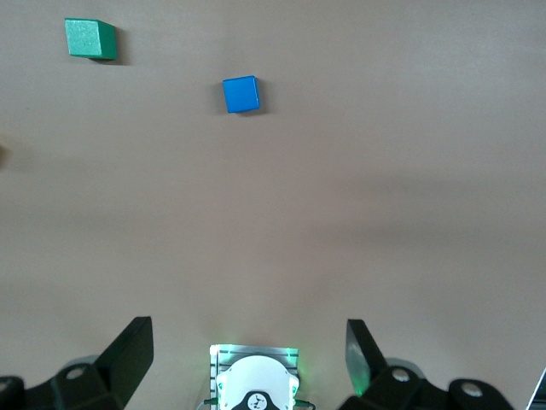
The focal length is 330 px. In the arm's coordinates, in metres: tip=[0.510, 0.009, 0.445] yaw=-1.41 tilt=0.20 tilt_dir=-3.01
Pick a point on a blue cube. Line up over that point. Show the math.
Blue cube: at (240, 90)
Spot straight below the gripper: (267, 162)
Offset right in the image ≈ -0.039 m
Offset up in the image ≈ 0.122 m
Image right, in the arm's axes = (cos(yaw), sin(yaw)) = (cos(-1.41), sin(-1.41)) = (0.160, -0.987)
Image up, in the arm's axes = (-sin(yaw), cos(yaw)) = (0.987, 0.160)
Move = offset right · image right + offset up · image up = -0.039 · (0.160, -0.987) + 0.122 · (0.987, 0.160) = (0.114, 0.058) m
New position = tip + move = (0.510, 0.009) + (0.114, 0.058) = (0.624, 0.067) m
Length of the move = √(0.114² + 0.058²) = 0.128 m
Lined up to begin with (within 0.02 m)? 0.128 ≥ 0.02, so no
